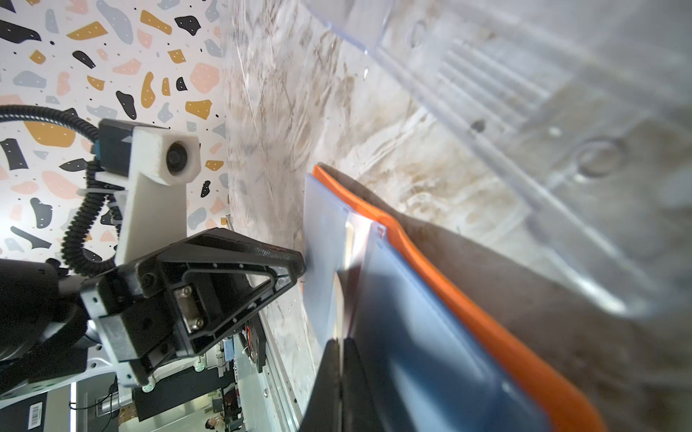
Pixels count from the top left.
Depth reading at the spot at pixel [371, 51]? -> around 0.102 metres
Depth reading at the spot at pixel [378, 93]? -> around 0.100 metres
Depth reading at the spot at pixel [69, 155]? -> around 0.484 metres
Depth reading at the spot at pixel [507, 220]? -> around 0.062 metres
Depth reading at the spot at pixel [375, 148]? -> around 0.105 metres
